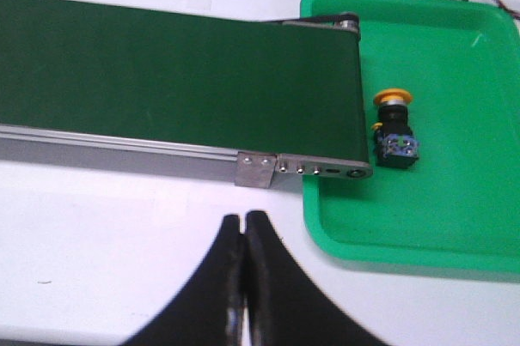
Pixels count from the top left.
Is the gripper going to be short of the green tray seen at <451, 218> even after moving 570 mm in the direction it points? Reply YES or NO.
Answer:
NO
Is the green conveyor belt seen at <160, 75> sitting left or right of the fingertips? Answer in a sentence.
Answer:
Measured against the claw, the green conveyor belt seen at <160, 75> lies left.
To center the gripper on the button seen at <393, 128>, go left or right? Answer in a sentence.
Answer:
Relative to my fingers, the button seen at <393, 128> is on my right.
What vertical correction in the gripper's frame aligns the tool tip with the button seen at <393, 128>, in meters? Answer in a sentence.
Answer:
For the arm to point straight at the button seen at <393, 128>, its up/down shift in the gripper frame is 0.072 m down.
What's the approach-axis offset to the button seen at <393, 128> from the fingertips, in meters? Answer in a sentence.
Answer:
Along the gripper's pointing direction, the button seen at <393, 128> lies ahead of the fingertips by 0.289 m.
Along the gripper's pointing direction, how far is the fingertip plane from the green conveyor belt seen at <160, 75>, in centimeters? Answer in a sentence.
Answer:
Only counting the approach direction, the green conveyor belt seen at <160, 75> is forward of the fingertip plane by 27.2 cm.
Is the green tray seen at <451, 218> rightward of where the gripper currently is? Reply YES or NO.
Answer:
YES
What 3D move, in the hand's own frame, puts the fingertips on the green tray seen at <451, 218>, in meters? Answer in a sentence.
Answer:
Measured from the fingertips in the gripper's frame, the green tray seen at <451, 218> lies 0.192 m to the right, 0.147 m down and 0.249 m forward.
